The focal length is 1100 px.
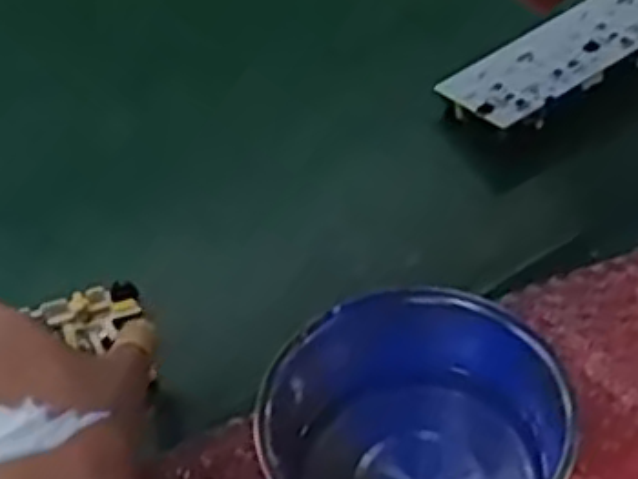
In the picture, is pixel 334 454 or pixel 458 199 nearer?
pixel 334 454

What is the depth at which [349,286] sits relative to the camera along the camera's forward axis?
654 mm

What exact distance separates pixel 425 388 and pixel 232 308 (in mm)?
221

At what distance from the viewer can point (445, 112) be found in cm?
64.5

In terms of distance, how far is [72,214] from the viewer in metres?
0.670

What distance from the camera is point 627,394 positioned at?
0.474 metres

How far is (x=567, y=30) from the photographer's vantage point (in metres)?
0.662

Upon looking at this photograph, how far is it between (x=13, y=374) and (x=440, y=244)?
260 millimetres

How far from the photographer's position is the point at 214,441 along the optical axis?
1.613 feet

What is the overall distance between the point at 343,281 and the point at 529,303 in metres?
0.159

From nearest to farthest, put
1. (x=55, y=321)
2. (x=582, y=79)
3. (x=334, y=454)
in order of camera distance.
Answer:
(x=334, y=454) < (x=55, y=321) < (x=582, y=79)

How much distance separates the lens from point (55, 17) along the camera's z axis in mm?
670

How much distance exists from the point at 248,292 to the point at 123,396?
0.656ft

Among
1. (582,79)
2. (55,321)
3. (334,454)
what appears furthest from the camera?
(582,79)

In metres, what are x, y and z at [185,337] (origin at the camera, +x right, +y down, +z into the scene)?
(-0.084, 0.062, 0.692)

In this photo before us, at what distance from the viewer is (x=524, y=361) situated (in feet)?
1.529

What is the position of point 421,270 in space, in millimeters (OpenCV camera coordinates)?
(60, 18, 637)

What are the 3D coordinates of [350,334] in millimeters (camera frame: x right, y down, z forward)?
(13, 40, 462)

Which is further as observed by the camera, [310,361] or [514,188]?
[514,188]

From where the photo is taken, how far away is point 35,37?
26.18 inches

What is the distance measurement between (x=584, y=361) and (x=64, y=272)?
1.119 feet

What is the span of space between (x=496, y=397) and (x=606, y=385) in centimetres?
4.8

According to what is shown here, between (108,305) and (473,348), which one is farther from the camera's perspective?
(108,305)
